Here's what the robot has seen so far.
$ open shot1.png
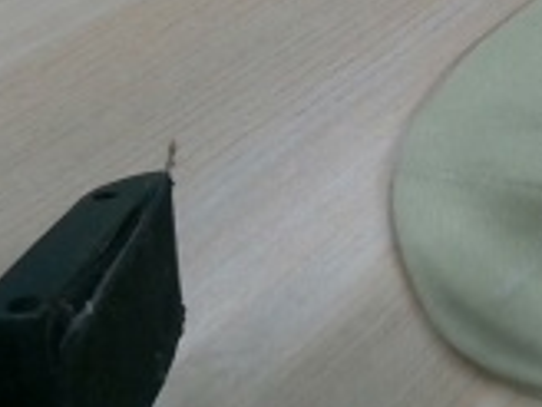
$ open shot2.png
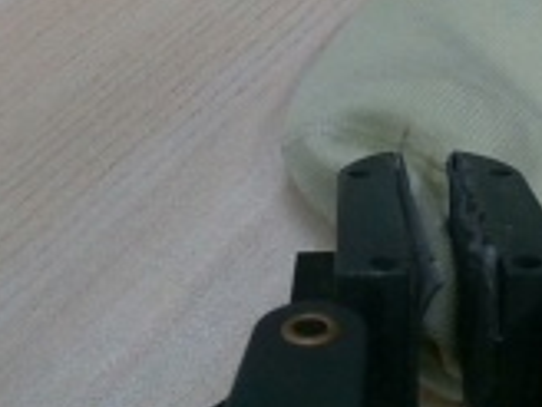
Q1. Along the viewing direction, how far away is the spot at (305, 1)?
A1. ~144 mm

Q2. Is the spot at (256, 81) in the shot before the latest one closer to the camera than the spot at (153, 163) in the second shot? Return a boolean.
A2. False

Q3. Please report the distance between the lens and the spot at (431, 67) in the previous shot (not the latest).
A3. ~161 mm

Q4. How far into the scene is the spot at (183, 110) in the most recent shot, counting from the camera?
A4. ~134 mm

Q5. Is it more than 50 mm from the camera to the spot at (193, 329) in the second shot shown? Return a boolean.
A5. True

